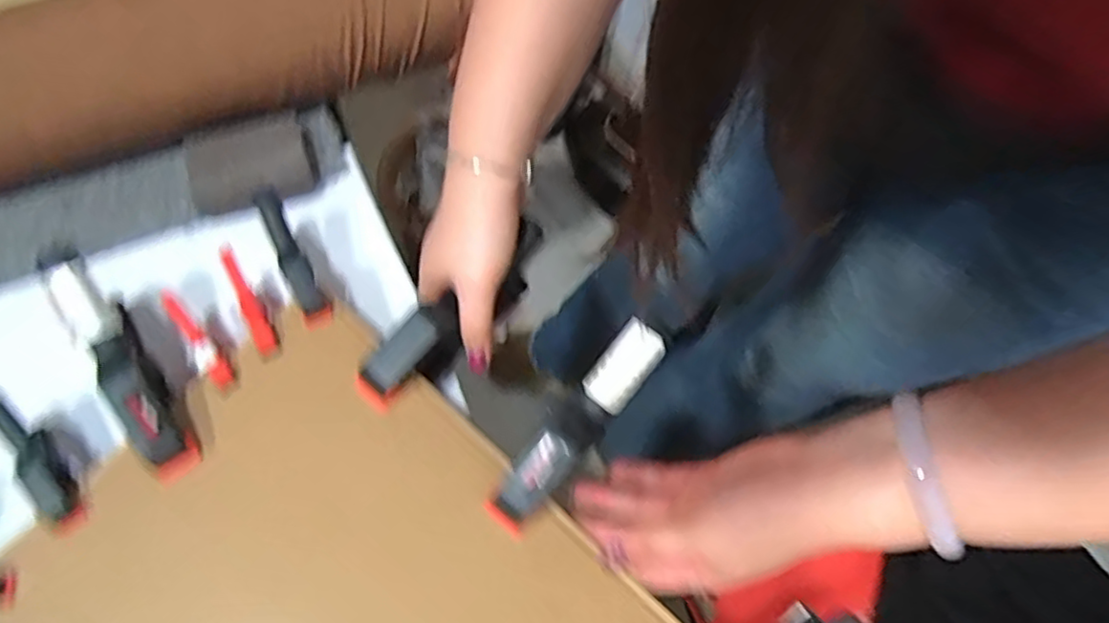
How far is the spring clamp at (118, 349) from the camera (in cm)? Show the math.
Edge pixels: (52, 246), (183, 473)
Real size: about 17.9 cm
Size in the image = sqrt((183 - 52)^2 + (473 - 246)^2) = 262 px
Focal length: about 670 px
Distance from the camera = focal length * real size / size in the image = 670 * 17.9 / 262 = 45.8 cm
